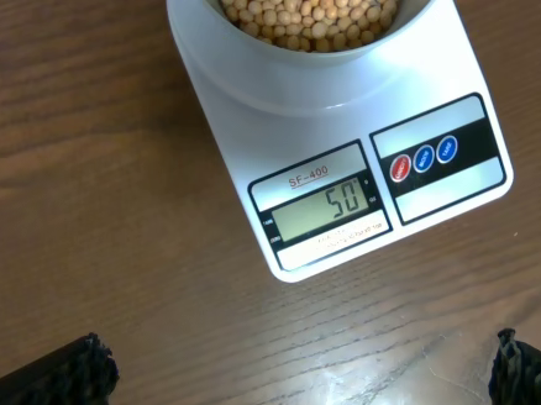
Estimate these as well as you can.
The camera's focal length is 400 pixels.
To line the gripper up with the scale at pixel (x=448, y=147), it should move 82 millimetres to the right and 11 millimetres up.
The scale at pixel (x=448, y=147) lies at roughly 226 millimetres from the camera.
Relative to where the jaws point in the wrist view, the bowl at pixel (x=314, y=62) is 57 millimetres up.
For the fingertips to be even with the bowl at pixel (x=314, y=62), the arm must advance 128 millimetres.
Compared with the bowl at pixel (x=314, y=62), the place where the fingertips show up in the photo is lower.
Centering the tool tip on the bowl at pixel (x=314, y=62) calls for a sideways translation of 5 millimetres to the right.
